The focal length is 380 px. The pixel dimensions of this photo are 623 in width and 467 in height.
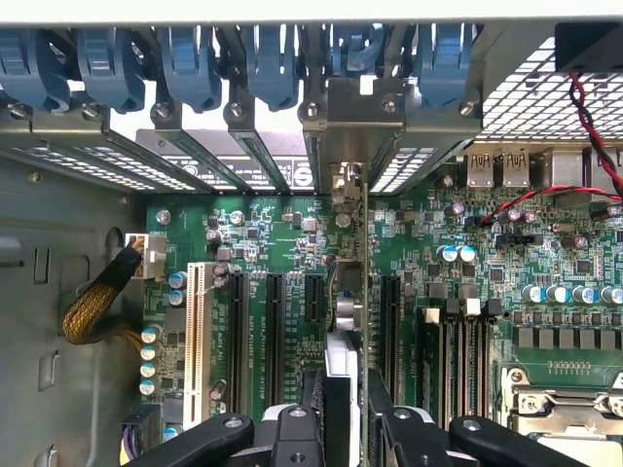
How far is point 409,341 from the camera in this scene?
0.206 metres

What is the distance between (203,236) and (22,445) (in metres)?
0.117

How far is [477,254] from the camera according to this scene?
0.207 metres

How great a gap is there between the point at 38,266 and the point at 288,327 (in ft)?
0.390

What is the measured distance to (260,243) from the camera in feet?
0.698

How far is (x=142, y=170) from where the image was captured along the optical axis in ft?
0.513

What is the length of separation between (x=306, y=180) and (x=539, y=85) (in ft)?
0.365

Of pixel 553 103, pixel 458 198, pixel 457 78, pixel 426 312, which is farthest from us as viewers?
pixel 458 198

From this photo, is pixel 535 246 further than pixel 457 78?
Yes

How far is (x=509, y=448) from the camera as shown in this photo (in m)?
0.089

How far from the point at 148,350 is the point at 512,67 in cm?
20.6

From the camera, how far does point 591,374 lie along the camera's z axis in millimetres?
201

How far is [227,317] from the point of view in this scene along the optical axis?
0.689ft

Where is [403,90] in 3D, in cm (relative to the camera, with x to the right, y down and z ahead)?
(2.4, -3.9, 10.0)

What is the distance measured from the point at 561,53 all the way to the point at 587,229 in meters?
0.160

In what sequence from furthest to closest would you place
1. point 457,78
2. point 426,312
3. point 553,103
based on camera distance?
1. point 426,312
2. point 553,103
3. point 457,78

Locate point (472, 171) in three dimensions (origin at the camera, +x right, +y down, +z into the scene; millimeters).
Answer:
(82, -34, 193)

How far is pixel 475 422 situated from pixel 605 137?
143 millimetres

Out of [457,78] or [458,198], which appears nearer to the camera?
[457,78]

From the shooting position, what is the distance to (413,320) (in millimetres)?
207

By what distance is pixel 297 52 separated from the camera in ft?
0.312

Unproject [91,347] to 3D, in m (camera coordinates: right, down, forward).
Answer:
(-0.104, 0.052, 0.180)

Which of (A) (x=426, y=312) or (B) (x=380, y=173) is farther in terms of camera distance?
(A) (x=426, y=312)
